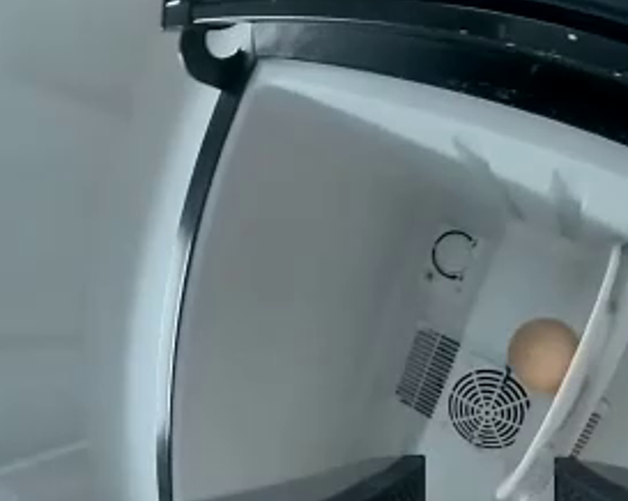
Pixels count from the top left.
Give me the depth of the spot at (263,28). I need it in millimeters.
The depth is 166 mm.
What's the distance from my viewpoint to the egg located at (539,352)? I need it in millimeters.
That's 139 mm.
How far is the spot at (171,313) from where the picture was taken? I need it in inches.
Looks like 8.4 in.
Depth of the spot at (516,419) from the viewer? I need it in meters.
0.251 m or so.
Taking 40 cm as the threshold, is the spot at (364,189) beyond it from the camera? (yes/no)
No.
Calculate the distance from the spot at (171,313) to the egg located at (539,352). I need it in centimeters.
Roughly 20.3 cm.
